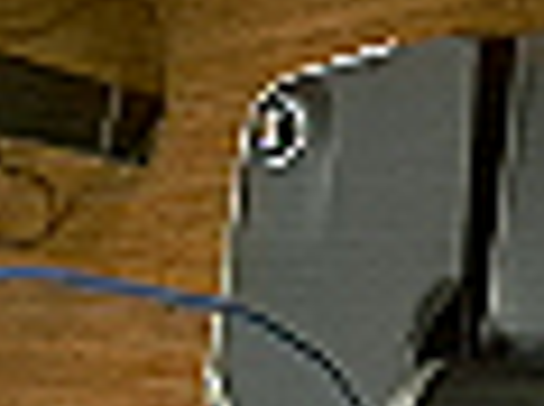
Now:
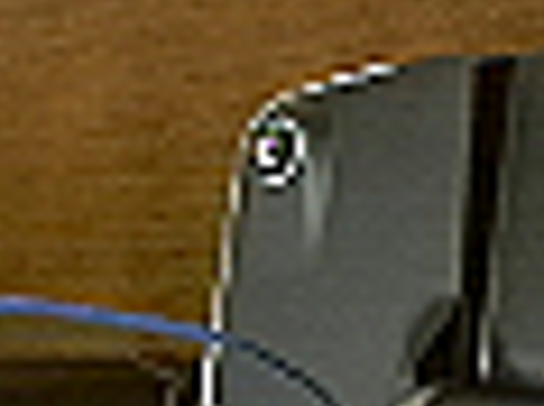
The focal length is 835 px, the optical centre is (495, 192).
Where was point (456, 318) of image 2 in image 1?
[457, 298]
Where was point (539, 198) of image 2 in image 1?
[541, 176]
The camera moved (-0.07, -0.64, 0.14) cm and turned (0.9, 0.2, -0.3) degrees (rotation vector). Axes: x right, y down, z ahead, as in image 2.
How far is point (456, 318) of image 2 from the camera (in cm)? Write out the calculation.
In image 1: (457, 298)
Lens distortion: small
Without the rotation = (457, 298) rotated by (-0.9, -0.2, 0.3) degrees = (453, 311)
Disparity in y = 311 − 318 = -7 px, too small to triangulate
Estimated depth ≈ 54.0 cm
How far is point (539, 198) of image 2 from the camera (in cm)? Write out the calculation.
In image 1: (541, 176)
Lens distortion: small
Without the rotation = (541, 176) rotated by (-0.9, -0.2, 0.3) degrees = (538, 189)
Disparity in y = 189 − 198 = -9 px, too small to triangulate
Estimated depth ≈ 57.2 cm
